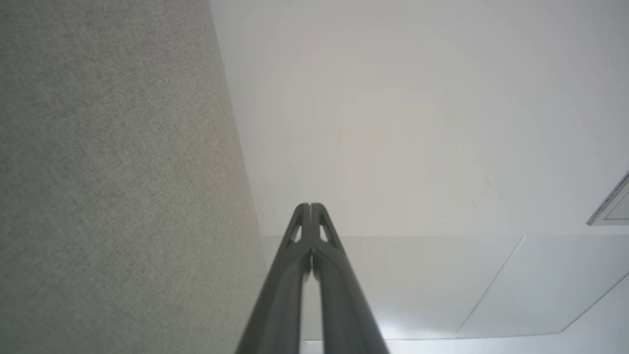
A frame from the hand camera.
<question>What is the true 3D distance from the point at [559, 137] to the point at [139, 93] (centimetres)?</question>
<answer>~71.1cm</answer>
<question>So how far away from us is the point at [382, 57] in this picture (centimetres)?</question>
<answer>~44.4cm</answer>
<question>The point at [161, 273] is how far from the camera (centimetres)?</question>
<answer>~19.5cm</answer>
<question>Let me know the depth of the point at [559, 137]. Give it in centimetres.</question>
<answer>~48.2cm</answer>
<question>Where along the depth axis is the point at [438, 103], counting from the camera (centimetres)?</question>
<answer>~47.4cm</answer>
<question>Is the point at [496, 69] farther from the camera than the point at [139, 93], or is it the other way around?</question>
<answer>The point at [496, 69]</answer>
